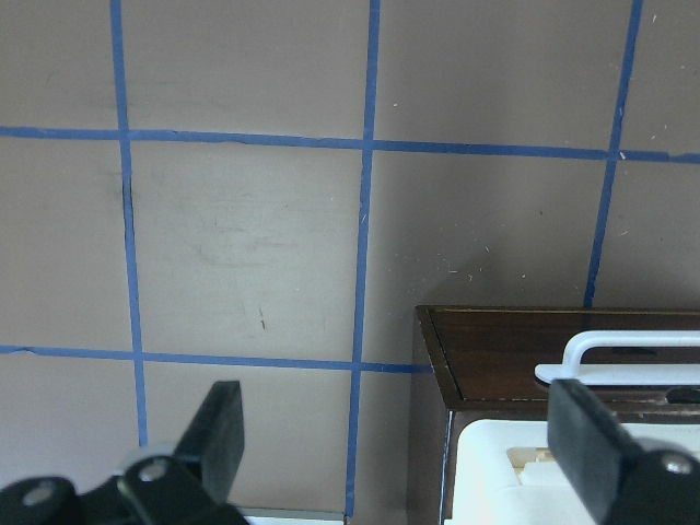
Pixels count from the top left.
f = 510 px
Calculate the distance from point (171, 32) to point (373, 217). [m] It comes to 0.257 meters.
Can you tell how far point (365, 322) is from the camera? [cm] Around 54.0 centimeters.
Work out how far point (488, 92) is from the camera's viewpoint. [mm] Around 484 millimeters.
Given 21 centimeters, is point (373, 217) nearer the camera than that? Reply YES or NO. NO
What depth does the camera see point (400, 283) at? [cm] 52.9 centimeters.
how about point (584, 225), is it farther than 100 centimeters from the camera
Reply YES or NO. NO
